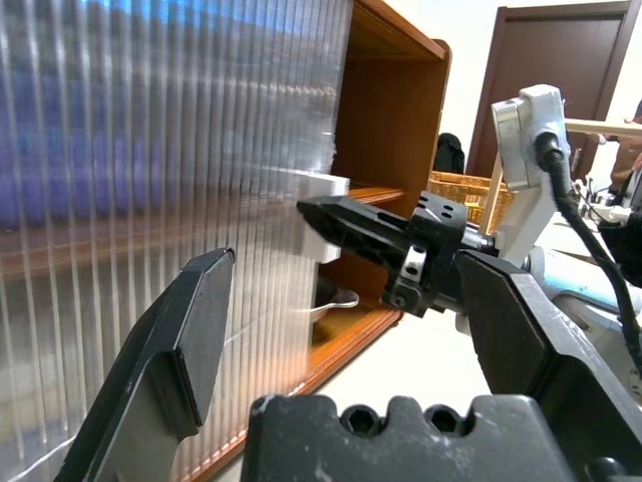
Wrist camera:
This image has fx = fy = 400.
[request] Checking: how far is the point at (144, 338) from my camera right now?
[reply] 0.070 meters
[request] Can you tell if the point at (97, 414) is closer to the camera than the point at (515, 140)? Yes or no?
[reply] Yes
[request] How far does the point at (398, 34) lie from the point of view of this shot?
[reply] 0.340 meters
